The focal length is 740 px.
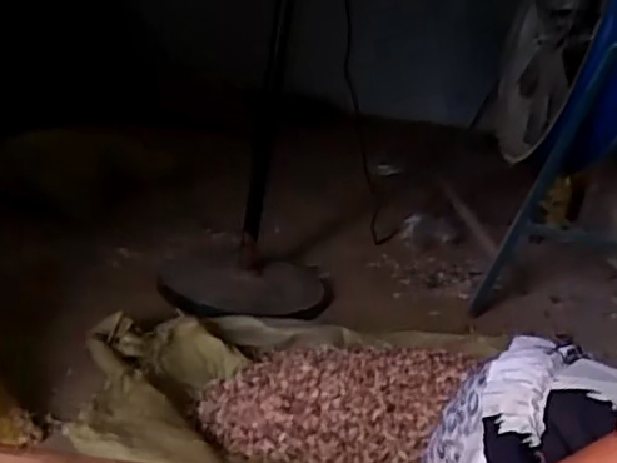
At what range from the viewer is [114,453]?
99.1 cm

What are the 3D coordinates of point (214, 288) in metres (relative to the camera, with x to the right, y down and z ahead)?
(-0.178, 0.108, 1.387)

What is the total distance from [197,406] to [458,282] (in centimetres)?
72.8

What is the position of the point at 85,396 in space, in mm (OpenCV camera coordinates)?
(-350, 259, 1149)

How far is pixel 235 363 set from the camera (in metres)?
1.209

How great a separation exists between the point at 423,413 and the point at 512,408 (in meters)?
0.681

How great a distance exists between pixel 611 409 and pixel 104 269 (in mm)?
1160

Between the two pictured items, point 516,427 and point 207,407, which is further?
point 207,407

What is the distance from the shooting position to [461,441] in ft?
1.647

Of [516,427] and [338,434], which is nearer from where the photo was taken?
[516,427]

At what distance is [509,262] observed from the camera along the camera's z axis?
1646 mm

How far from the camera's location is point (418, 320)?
1494 millimetres

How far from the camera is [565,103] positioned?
143.4 cm

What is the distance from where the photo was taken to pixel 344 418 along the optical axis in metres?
1.102

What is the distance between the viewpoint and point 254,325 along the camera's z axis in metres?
1.308

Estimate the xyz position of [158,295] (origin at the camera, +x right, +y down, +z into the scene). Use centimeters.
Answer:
(-30.1, 12.9, 146.8)

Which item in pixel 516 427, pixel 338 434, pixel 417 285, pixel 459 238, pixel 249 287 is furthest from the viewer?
pixel 459 238

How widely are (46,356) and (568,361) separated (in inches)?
40.38

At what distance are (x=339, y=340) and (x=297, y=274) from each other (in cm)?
24.9

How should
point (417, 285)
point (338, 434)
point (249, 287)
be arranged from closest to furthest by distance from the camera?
point (338, 434) < point (249, 287) < point (417, 285)

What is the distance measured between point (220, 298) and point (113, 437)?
1.332 feet

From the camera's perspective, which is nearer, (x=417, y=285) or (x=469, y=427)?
(x=469, y=427)

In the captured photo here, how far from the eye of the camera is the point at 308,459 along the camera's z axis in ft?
3.497
